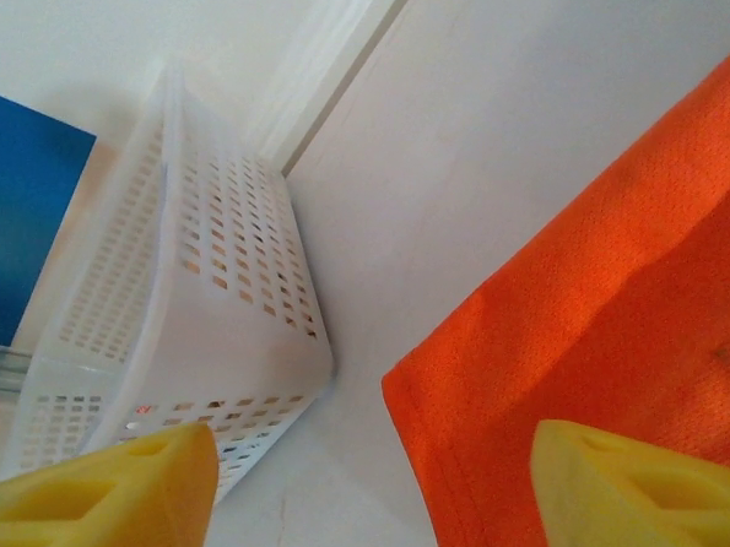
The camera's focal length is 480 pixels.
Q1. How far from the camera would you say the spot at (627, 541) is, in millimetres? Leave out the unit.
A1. 62

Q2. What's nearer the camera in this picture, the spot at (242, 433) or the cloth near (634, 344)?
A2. cloth near (634, 344)

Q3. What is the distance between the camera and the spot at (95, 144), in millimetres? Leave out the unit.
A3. 350

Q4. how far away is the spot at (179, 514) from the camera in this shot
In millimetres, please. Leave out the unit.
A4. 79

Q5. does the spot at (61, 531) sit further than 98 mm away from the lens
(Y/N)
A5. N.

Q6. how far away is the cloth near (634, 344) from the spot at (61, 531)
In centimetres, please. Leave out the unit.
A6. 12.9

